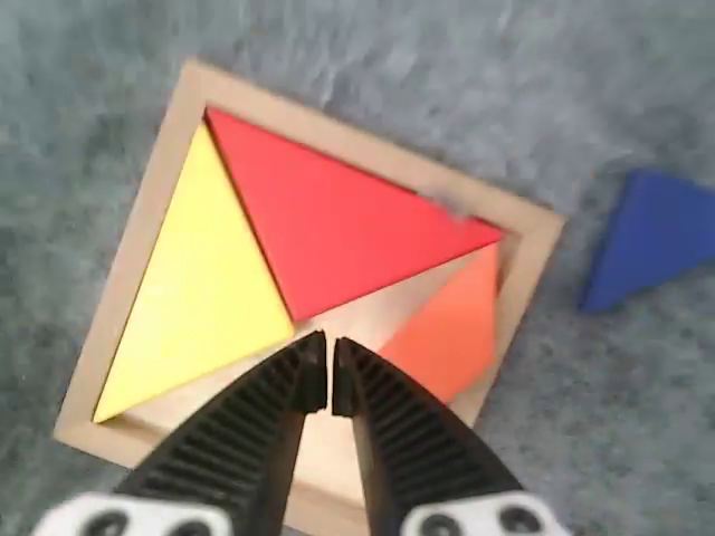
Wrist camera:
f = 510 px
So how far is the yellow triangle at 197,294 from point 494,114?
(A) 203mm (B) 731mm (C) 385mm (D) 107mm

D

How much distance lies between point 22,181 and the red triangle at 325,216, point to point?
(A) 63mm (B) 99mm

B

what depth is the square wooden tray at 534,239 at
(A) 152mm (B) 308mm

A

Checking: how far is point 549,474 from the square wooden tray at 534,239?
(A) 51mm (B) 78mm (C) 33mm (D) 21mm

B

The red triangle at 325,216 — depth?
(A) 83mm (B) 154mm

B

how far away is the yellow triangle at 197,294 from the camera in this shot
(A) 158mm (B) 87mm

A

